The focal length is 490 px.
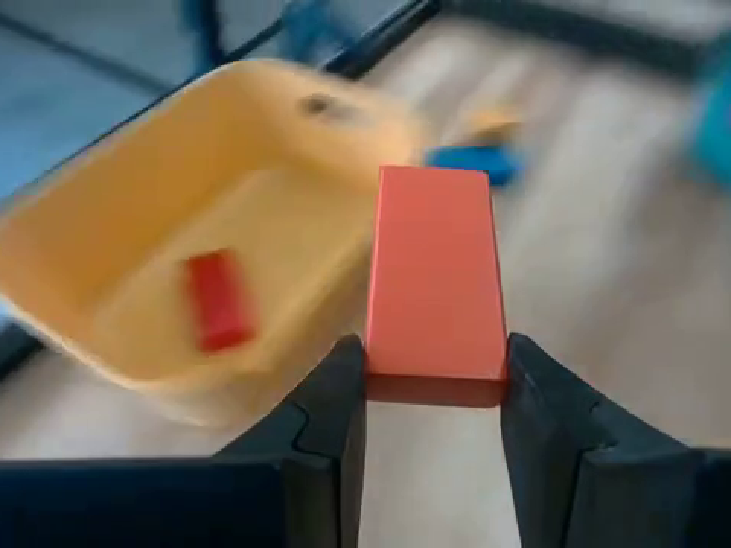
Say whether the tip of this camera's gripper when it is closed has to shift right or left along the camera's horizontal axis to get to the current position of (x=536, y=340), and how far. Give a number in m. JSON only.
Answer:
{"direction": "right", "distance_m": 0.083}

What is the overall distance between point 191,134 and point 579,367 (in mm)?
261

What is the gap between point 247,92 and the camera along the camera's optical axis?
31.6cm

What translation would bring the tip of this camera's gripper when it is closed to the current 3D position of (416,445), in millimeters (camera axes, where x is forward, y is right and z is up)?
(132, 11, -64)

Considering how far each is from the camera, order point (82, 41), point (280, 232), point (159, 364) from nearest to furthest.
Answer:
1. point (159, 364)
2. point (280, 232)
3. point (82, 41)

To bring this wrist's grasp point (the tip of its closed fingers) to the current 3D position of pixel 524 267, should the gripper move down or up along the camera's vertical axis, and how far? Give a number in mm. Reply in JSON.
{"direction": "up", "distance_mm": 24}

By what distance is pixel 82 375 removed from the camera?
27.0 cm

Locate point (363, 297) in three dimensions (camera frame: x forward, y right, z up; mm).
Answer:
(296, -1, -14)

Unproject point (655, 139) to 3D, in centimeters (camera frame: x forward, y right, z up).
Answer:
(37.9, 22.8, 10.6)

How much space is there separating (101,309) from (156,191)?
0.075 metres

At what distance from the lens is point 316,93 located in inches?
12.15

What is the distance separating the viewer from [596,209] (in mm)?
335

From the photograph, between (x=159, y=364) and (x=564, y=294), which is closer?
(x=159, y=364)

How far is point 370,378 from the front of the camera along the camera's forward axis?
0.099 metres

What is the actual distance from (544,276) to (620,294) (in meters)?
0.045

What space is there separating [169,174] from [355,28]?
229mm

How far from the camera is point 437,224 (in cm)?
12.3

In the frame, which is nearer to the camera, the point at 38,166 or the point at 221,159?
the point at 221,159

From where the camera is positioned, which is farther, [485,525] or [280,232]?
[280,232]

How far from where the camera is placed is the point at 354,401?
78mm

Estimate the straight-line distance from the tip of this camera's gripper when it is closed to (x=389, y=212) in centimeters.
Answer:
4.1

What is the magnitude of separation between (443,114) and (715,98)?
0.192m

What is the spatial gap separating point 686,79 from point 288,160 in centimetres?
35.8

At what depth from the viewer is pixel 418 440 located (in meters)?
0.242

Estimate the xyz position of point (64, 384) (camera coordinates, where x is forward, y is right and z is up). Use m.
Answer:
(0.267, -0.161, -0.059)

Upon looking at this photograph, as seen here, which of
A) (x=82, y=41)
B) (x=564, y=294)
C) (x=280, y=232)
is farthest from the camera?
(x=82, y=41)

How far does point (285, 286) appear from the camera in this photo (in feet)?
0.974
